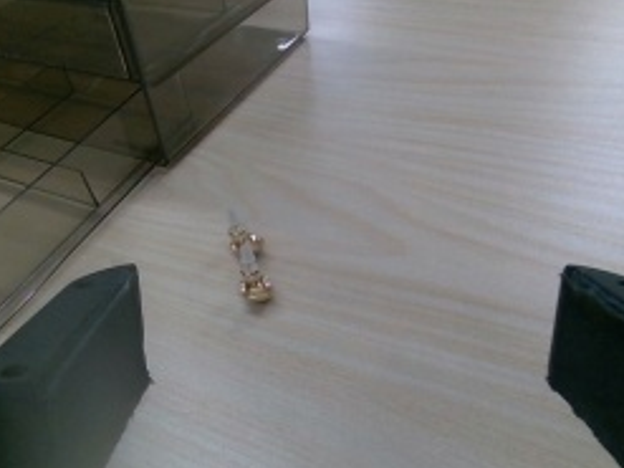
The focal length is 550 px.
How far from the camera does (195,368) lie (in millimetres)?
159

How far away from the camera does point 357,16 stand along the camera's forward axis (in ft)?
1.056

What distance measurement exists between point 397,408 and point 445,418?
0.013 meters

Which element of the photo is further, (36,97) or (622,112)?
(36,97)

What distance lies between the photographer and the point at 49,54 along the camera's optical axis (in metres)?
0.219

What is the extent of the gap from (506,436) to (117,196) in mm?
163

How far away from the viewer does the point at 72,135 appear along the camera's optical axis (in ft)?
0.824

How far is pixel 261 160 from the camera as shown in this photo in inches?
9.06

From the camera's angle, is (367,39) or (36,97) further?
(367,39)

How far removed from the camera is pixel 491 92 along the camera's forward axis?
0.839 ft

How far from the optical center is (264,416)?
0.481ft

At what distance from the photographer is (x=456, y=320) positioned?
0.165m

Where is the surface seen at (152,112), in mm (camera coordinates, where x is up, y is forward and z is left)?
(47, 213, 62)

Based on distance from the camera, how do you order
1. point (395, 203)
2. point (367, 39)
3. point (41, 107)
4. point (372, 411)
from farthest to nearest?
point (367, 39)
point (41, 107)
point (395, 203)
point (372, 411)

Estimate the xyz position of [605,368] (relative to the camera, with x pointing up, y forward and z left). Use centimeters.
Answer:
(-2.0, 8.3, -4.5)

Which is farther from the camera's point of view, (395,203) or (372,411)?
(395,203)

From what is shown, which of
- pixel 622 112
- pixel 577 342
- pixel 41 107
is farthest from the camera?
pixel 41 107

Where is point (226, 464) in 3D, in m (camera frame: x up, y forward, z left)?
(-0.059, 0.137, 0.022)

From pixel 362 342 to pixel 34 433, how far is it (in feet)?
0.361

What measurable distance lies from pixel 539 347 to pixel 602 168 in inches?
3.60

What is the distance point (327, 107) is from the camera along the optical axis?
25.6 cm

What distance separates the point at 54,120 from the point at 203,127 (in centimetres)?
7.8

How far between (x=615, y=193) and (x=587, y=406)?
0.448 ft
